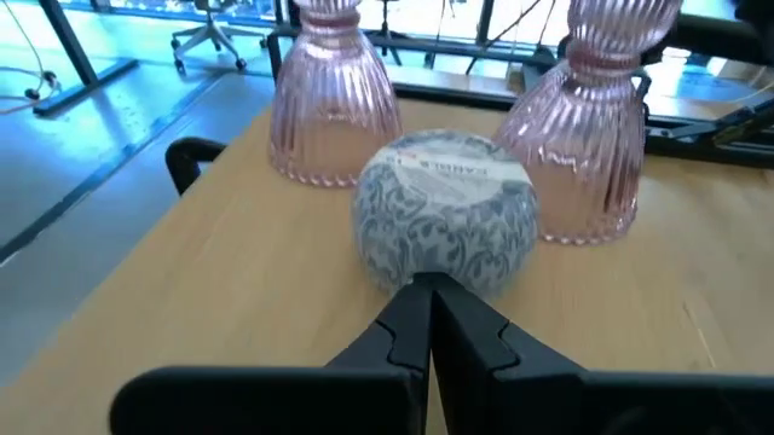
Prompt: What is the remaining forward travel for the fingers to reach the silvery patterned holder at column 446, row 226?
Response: 7 millimeters

